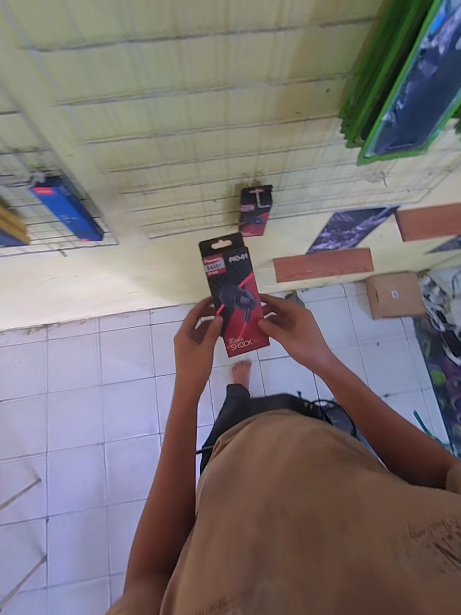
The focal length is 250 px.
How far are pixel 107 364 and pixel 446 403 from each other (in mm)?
1906

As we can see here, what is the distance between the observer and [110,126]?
1.210 feet

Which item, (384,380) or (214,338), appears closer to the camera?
(214,338)

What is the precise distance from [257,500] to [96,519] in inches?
55.58

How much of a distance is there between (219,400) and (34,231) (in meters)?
1.115

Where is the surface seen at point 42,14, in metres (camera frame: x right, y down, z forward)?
(-0.185, -0.288, 0.245)

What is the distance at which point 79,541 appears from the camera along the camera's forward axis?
1.197 m

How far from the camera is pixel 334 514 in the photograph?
0.238 metres

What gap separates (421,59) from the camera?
0.261 m

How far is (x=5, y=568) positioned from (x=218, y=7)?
1.987m

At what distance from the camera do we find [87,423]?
1316 millimetres

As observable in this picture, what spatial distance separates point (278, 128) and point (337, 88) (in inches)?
3.74

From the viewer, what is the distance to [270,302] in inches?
15.47

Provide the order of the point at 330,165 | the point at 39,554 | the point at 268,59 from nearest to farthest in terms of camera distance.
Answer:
1. the point at 268,59
2. the point at 330,165
3. the point at 39,554

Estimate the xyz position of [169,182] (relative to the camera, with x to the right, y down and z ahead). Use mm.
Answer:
(-123, -251, 501)

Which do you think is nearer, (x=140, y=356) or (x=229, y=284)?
(x=229, y=284)

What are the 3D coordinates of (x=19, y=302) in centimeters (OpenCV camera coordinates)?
(-118.1, -2.9, 139.6)

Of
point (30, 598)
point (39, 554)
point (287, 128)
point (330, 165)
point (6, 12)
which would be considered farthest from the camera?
point (39, 554)

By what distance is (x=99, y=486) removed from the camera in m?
1.253

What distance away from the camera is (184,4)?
0.848 ft

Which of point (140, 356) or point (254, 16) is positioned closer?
point (254, 16)

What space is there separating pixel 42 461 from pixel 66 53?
1628 millimetres

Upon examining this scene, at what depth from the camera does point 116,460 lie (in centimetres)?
129.9
